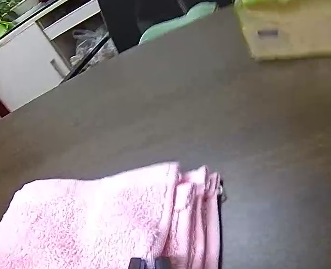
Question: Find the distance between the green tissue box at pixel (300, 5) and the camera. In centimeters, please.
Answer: The depth is 23.4 cm.

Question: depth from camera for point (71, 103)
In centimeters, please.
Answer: Roughly 41.6 cm from the viewpoint.

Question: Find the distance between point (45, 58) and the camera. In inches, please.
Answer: Looks like 57.1 in.

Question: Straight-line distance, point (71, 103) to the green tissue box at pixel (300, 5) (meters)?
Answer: I'd say 0.284 m.

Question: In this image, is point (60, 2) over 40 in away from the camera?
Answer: yes

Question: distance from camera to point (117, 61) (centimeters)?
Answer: Estimated at 45.4 cm.

